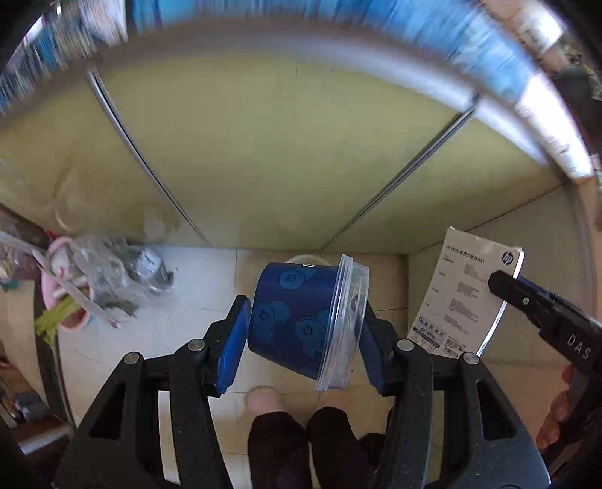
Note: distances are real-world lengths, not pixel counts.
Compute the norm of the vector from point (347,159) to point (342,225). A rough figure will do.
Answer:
about 251 mm
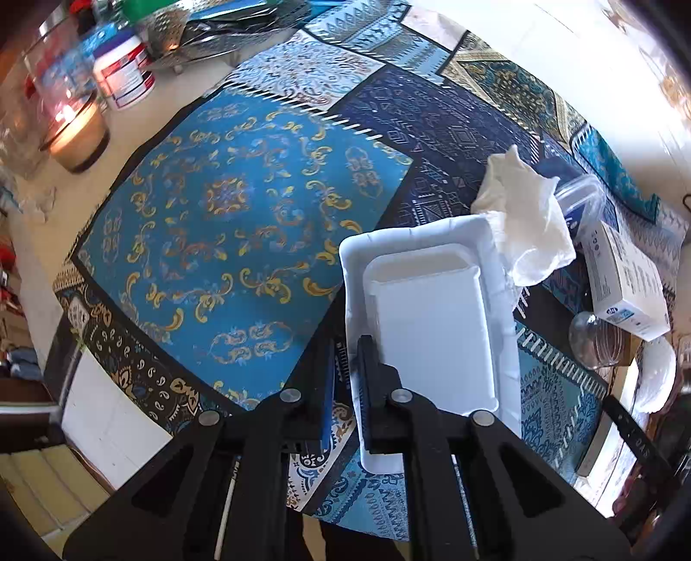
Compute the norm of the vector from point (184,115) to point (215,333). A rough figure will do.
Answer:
about 188 mm
